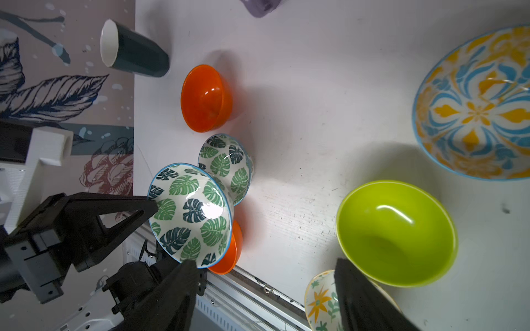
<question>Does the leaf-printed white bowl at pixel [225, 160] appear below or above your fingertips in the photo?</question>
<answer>The leaf-printed white bowl at pixel [225, 160] appears above the fingertips in the photo.</answer>
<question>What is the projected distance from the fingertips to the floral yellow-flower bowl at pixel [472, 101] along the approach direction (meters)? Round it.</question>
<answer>Along the tool axis, the floral yellow-flower bowl at pixel [472, 101] sits beyond the tool tip by 0.15 m.</answer>
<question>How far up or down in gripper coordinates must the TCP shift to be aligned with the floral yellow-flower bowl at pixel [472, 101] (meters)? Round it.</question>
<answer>For the arm to point straight at the floral yellow-flower bowl at pixel [472, 101], its up/down shift in the end effector's frame is 0.05 m up.</answer>
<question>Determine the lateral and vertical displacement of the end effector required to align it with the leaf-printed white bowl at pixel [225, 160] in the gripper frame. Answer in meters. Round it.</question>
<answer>The alignment correction needed for the leaf-printed white bowl at pixel [225, 160] in the gripper frame is 0.06 m left and 0.03 m down.</answer>
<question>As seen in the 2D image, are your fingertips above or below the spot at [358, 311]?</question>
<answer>The fingertips appear above the spot at [358, 311] in the 2D image.</answer>
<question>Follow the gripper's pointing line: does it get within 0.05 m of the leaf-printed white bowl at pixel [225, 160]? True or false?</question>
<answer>false</answer>
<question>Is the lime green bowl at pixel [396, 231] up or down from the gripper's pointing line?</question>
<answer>For pointing at the lime green bowl at pixel [396, 231], the required vertical shift in the gripper's frame is down.</answer>
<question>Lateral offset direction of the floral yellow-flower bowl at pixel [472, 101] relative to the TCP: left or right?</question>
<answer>From the hand's current position, the floral yellow-flower bowl at pixel [472, 101] is to the right.</answer>
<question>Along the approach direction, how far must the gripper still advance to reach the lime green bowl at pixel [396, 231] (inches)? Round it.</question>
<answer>The approach depth from the fingertips to the lime green bowl at pixel [396, 231] is about 5 in.</answer>
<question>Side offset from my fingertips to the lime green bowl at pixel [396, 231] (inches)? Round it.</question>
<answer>Laterally, the lime green bowl at pixel [396, 231] lies away from the gripper tips by 7 in right.</answer>
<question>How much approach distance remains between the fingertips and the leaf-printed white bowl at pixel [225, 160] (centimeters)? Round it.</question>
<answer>The gripper's remaining advance to be level with the leaf-printed white bowl at pixel [225, 160] is 19 cm.</answer>
